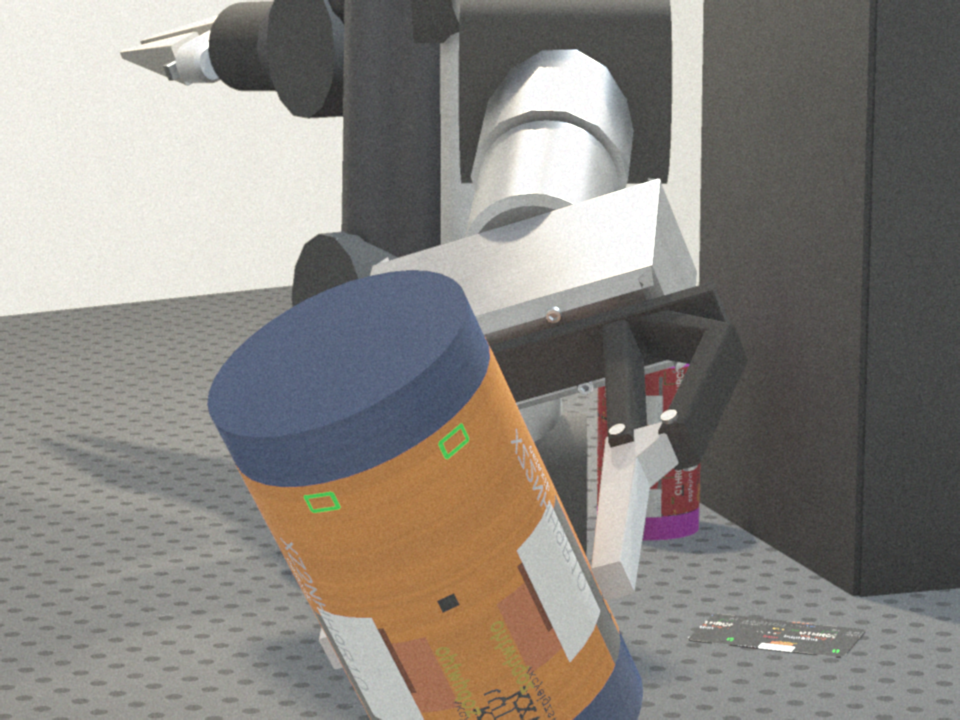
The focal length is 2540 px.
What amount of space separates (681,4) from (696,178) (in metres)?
0.31

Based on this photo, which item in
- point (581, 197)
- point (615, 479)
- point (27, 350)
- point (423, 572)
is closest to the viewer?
point (423, 572)

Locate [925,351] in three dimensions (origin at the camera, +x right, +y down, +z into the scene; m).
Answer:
(0.251, -0.005, 1.431)

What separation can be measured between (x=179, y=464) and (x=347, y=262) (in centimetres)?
36.9

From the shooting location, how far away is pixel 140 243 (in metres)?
3.94

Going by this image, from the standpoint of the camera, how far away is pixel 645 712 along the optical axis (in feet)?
4.09

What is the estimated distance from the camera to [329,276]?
1.48m

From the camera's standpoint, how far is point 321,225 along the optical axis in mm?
4121

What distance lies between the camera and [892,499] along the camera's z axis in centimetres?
144.2

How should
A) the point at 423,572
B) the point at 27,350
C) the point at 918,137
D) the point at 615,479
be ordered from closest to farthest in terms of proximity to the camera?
the point at 423,572
the point at 615,479
the point at 918,137
the point at 27,350

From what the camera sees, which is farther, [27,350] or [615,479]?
[27,350]

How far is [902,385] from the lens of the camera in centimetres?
143.1

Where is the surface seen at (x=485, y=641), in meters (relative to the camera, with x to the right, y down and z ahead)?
(0.001, 0.069, 0.620)

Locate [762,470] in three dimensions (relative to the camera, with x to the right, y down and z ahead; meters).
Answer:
(0.174, 0.068, 1.563)

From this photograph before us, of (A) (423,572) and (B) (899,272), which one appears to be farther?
(B) (899,272)

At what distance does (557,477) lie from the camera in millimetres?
1095

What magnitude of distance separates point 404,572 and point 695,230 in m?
3.98

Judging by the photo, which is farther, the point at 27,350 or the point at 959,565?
the point at 27,350

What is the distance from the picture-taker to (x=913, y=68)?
1.40 m

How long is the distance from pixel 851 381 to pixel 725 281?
188mm

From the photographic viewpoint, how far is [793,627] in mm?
1386

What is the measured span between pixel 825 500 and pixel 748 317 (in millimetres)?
147

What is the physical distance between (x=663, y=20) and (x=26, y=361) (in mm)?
1341
